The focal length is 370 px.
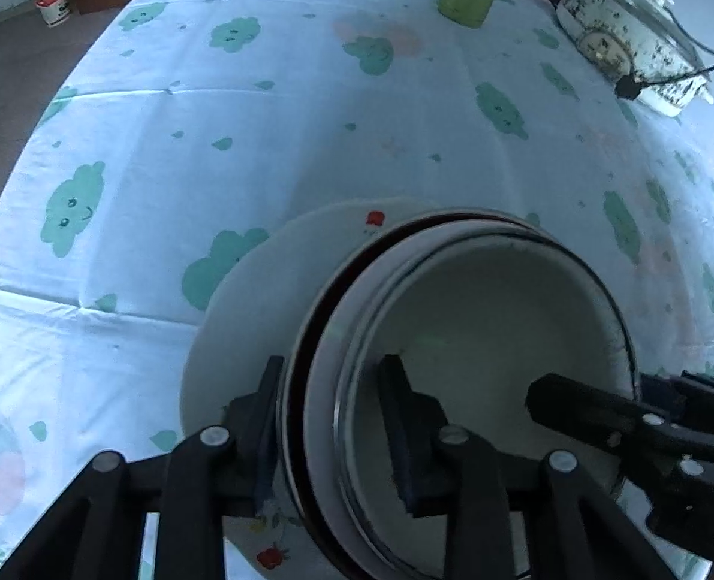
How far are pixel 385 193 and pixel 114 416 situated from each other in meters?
0.192

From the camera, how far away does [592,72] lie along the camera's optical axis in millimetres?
363

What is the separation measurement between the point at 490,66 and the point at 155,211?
32.3 cm

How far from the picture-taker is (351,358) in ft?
0.273

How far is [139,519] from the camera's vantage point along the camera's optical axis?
0.060m

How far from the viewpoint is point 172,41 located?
23.7 centimetres

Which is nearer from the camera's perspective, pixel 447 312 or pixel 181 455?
pixel 181 455

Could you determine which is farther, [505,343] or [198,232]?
[198,232]

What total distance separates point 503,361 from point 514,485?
2.90 inches

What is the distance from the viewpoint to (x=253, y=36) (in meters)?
0.252

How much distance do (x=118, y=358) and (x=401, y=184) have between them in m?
0.188

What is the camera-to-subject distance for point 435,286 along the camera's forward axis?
10.9 cm

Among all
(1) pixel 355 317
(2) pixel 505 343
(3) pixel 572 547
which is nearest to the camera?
(3) pixel 572 547

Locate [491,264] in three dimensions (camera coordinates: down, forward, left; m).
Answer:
(-0.008, 0.110, -0.043)

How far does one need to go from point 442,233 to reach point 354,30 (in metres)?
0.283

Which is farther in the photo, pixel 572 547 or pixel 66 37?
pixel 66 37

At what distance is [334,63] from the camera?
251mm

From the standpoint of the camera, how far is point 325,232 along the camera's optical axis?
5.86 inches

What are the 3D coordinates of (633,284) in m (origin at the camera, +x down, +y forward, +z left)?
(-0.002, 0.233, -0.222)

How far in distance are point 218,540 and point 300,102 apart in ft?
0.817

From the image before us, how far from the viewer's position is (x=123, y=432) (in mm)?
141

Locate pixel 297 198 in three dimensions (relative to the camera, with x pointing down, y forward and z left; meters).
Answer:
(-0.052, 0.200, 0.034)

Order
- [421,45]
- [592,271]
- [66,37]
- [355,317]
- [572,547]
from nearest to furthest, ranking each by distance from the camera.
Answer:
1. [572,547]
2. [355,317]
3. [592,271]
4. [421,45]
5. [66,37]
